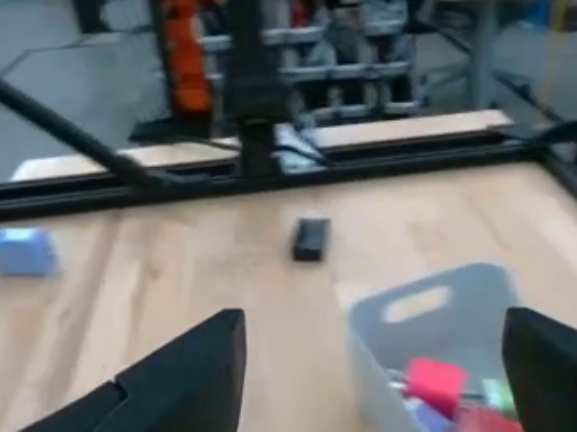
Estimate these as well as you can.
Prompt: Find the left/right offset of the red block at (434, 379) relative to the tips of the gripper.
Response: Something like 2.9 inches to the right.

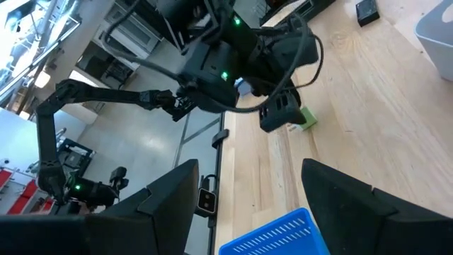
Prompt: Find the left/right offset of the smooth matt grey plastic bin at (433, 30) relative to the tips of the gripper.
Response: Something like 9.4 inches to the right.

